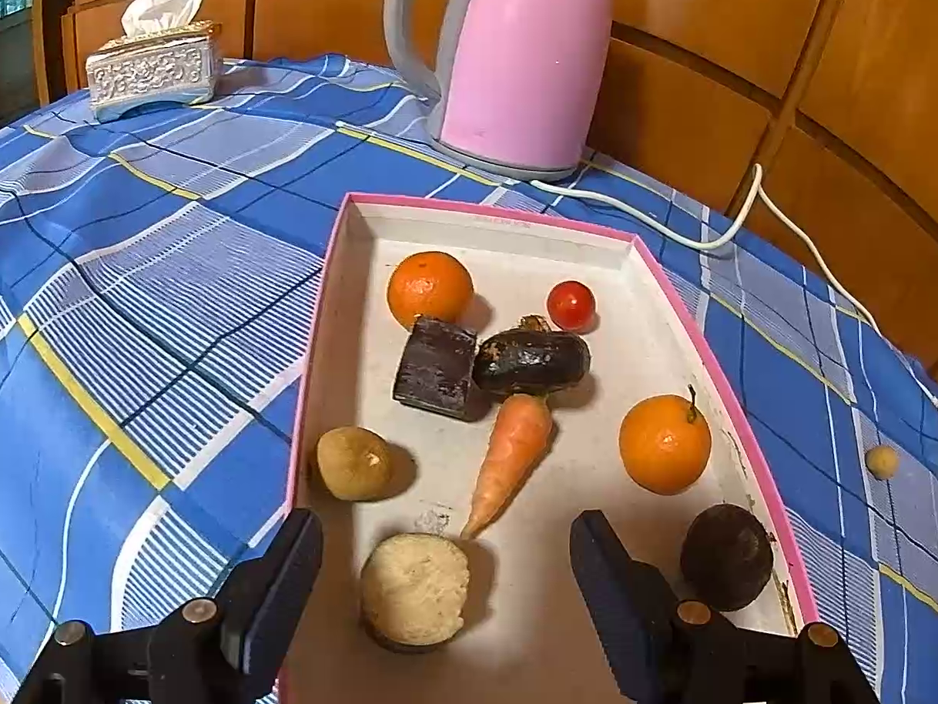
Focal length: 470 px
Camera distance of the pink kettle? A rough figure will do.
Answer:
Somewhere near 30 centimetres.
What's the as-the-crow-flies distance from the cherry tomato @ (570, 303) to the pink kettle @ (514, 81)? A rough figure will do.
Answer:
Around 21 centimetres, point to point.
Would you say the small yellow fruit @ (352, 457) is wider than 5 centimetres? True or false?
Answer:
false
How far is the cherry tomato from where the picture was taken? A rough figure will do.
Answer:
23 centimetres, roughly.
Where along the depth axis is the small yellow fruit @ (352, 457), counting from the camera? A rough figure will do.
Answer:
Estimated at 15 centimetres.
